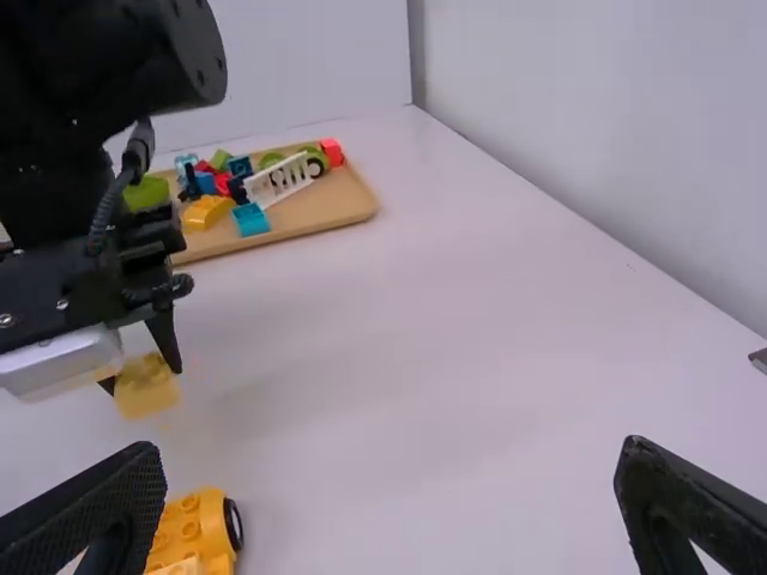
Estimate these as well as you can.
- sensor-to-white fence at (278, 180) distance: 59.0cm
- the white fence at (278, 180) grip opening: 4.1cm
